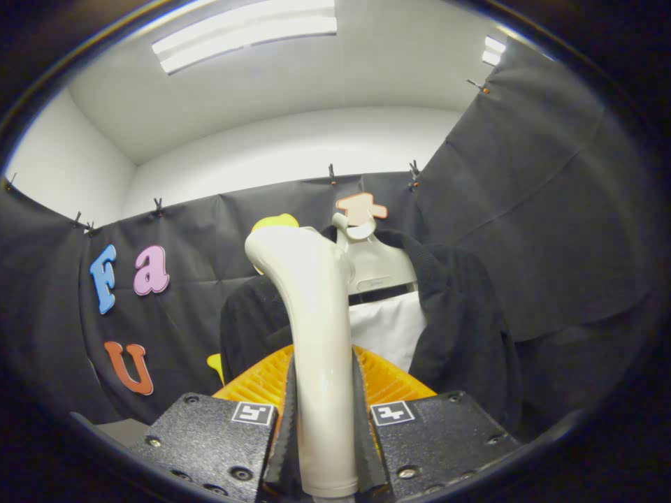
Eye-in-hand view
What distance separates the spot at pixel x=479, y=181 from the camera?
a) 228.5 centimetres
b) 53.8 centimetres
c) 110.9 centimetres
b)
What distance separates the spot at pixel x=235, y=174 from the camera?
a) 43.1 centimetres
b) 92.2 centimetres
b)
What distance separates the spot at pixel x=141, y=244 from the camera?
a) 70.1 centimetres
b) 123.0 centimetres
a)
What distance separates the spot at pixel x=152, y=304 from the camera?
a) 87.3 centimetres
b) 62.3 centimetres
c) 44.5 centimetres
b)
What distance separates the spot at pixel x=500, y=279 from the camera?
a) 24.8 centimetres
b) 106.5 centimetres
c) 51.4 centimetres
c)
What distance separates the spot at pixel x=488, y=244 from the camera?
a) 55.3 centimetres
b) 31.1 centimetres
a)
